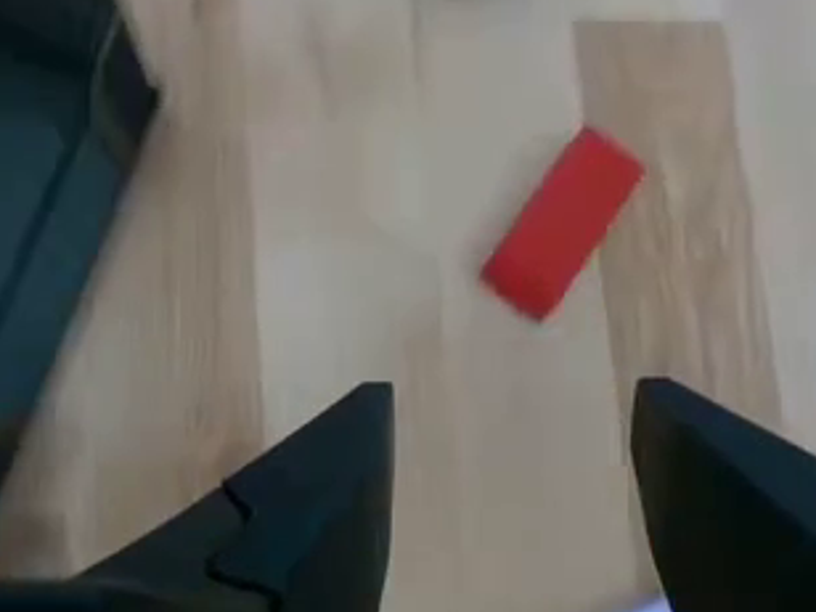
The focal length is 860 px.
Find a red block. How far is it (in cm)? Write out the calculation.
Pixel: (533, 266)
Endpoints: (509, 304), (617, 143)
Span in the image = √((617 − 509)² + (304 − 143)²) = 194 px
True span ≈ 5.1 cm
Distance from the camera = focal length × true span ÷ span in the image = 860 × 5.1 ÷ 194 = 22.6 cm
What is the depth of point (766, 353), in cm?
22.8
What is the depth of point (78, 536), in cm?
18.4
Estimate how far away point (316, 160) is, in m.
0.210
